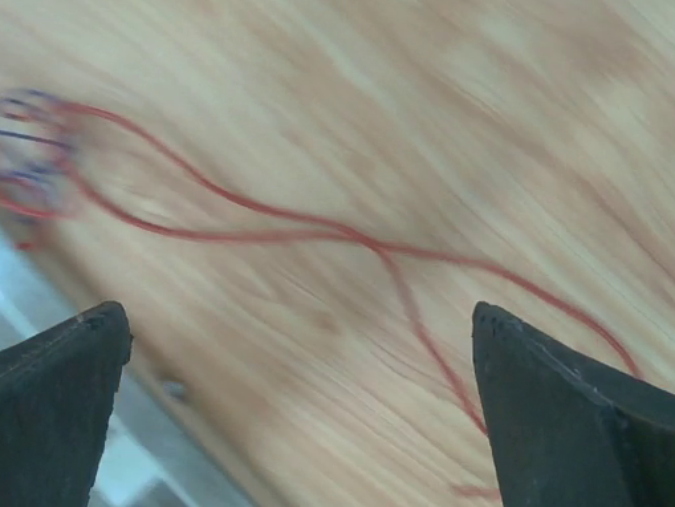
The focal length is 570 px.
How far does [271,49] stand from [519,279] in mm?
172

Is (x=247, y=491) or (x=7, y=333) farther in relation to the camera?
(x=247, y=491)

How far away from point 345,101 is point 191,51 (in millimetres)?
80

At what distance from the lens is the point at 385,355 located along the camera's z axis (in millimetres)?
305

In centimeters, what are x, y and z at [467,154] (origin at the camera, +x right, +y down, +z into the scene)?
(6.5, -5.0, 29.0)

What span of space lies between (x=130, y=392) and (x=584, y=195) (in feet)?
0.819

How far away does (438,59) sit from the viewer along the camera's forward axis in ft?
0.925

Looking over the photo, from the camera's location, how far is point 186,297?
297 millimetres

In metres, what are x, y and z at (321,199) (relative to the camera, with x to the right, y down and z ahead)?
(-0.008, -0.027, 0.291)

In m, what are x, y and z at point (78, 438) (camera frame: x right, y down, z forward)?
(-0.055, 0.039, 0.119)

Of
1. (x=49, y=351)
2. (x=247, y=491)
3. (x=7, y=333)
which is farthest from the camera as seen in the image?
(x=247, y=491)

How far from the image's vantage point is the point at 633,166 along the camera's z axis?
0.293 meters

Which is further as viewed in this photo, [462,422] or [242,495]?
[462,422]

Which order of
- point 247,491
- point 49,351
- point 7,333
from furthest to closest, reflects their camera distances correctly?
point 247,491
point 7,333
point 49,351

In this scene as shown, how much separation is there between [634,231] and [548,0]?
124 mm

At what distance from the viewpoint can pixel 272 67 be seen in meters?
0.280

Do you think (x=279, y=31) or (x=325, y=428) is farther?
(x=325, y=428)

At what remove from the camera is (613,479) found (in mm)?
77

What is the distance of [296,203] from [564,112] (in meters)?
0.142

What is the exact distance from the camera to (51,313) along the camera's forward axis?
27.2 cm

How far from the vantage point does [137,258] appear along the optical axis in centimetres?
29.3

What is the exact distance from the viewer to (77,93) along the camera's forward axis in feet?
0.917

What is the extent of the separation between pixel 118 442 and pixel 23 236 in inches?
4.46
